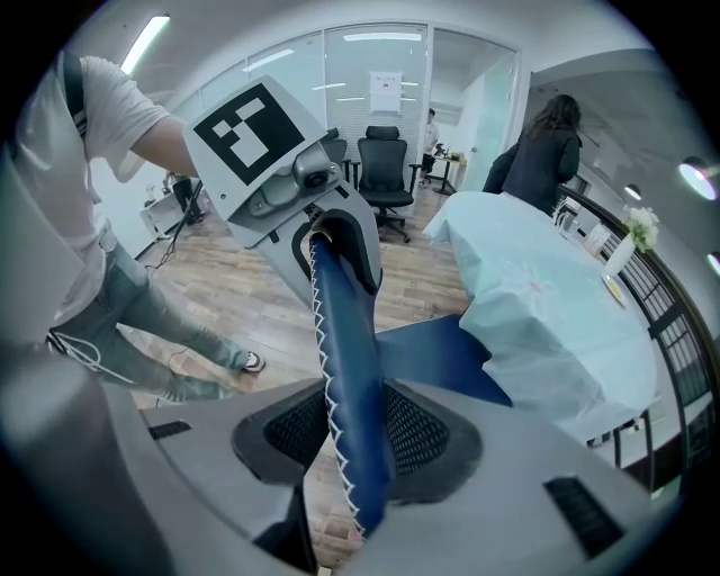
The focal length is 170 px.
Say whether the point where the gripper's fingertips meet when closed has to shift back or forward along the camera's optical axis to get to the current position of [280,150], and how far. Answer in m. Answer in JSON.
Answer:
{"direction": "back", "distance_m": 0.027}

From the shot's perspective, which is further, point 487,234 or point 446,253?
point 446,253

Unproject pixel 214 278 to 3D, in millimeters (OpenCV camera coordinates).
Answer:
(-1434, -156, 1360)

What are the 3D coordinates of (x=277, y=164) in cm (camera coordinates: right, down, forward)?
(-5.1, -7.9, 8.2)

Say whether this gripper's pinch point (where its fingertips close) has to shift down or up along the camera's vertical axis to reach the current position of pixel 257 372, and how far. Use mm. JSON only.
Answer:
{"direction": "down", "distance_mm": 397}

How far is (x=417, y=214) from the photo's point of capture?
2252mm

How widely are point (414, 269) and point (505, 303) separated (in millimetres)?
1230

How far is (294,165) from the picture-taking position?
0.091 m

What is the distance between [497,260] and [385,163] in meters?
1.801

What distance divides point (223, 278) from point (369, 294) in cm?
178.1

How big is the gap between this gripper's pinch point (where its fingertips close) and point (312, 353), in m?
0.915

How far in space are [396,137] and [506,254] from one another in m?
1.926

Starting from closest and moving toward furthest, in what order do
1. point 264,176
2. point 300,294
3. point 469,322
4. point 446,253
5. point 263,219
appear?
1. point 264,176
2. point 263,219
3. point 300,294
4. point 469,322
5. point 446,253

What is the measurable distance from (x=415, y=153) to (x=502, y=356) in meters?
2.112

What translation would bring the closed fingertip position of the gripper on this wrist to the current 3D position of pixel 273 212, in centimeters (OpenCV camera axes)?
(-5.6, -11.3, 0.2)

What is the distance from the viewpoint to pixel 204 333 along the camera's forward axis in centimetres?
57.7

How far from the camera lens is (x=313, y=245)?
0.138m

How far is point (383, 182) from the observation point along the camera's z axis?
161.5 centimetres

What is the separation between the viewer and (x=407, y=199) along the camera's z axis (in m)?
1.367

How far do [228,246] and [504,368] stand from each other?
249.2 cm

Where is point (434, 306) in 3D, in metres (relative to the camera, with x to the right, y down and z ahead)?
(0.528, 0.087, 1.142)

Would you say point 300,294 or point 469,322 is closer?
point 300,294

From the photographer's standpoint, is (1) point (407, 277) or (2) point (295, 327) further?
(1) point (407, 277)

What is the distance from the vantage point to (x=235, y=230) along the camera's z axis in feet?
0.340

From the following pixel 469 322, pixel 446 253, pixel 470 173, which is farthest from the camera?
pixel 470 173

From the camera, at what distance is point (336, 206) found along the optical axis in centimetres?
13.4

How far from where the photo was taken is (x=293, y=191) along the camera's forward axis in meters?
0.104
